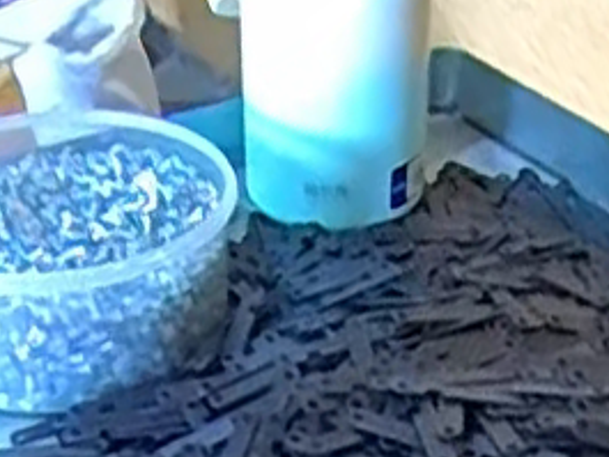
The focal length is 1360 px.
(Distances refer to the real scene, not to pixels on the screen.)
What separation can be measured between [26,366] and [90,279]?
0.142ft

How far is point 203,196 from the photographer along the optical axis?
0.609 m

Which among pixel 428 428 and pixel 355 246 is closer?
pixel 428 428

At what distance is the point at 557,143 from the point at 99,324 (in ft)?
0.985

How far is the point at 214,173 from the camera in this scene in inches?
24.38

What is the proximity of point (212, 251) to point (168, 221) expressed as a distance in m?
0.027

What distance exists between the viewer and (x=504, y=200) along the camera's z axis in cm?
68.5

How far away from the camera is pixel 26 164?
61.7cm

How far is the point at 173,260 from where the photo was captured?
546 millimetres

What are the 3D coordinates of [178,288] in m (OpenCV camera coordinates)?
(-0.051, 0.024, 0.553)

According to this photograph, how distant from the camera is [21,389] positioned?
537 mm

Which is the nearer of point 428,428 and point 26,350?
point 428,428

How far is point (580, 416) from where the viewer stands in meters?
0.472

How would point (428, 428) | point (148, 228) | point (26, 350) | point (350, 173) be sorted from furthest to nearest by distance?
point (350, 173)
point (148, 228)
point (26, 350)
point (428, 428)

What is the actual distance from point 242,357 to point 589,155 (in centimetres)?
25.1

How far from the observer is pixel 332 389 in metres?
0.507

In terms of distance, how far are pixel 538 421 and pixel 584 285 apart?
0.130m

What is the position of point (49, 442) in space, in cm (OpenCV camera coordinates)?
(-9.8, 8.2, 52.7)

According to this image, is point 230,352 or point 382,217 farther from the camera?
point 382,217

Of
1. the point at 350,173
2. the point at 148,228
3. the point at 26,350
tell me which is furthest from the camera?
the point at 350,173

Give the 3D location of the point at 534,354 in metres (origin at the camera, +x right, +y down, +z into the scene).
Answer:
(0.088, 0.049, 0.520)

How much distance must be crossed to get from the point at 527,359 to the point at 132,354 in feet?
0.514

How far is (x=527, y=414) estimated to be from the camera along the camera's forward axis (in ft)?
1.574
